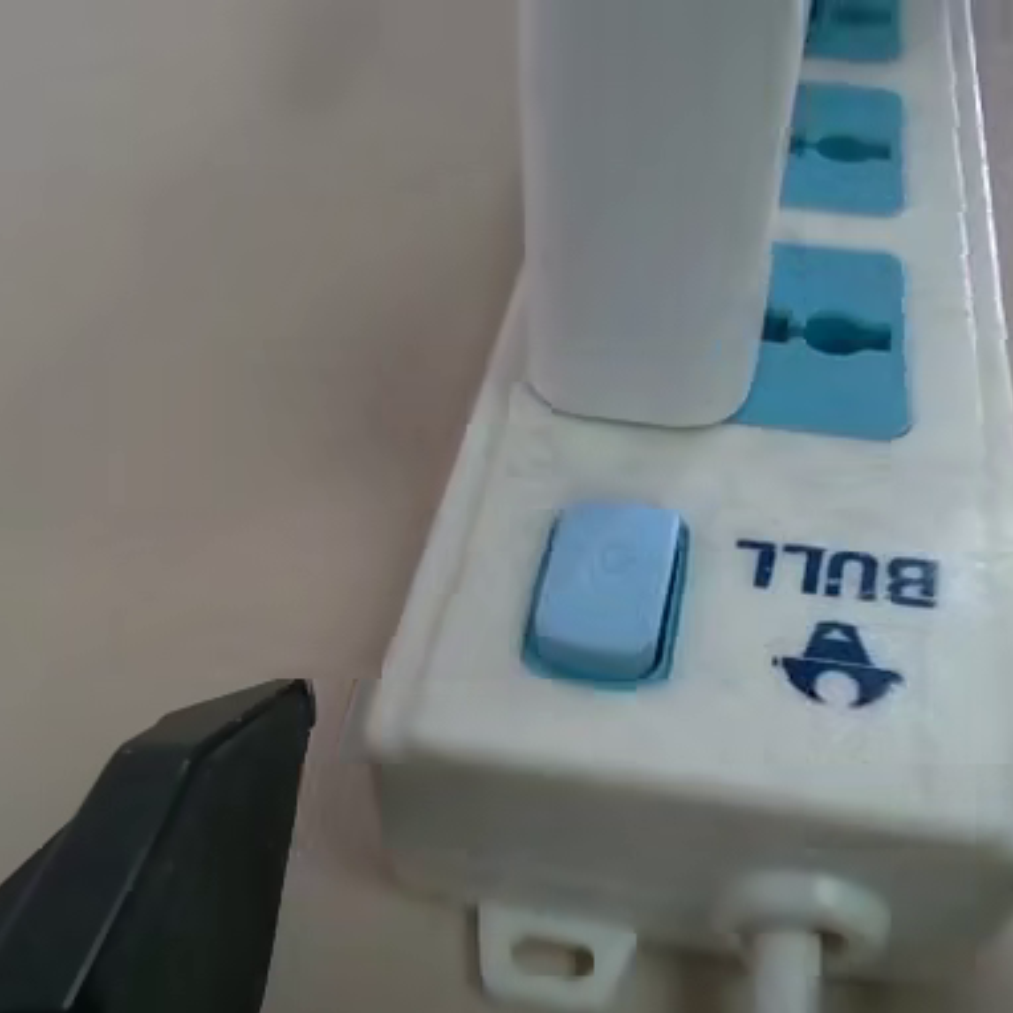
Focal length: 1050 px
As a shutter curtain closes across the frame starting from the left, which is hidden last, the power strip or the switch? The power strip.
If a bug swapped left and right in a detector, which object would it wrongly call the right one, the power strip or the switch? The switch.
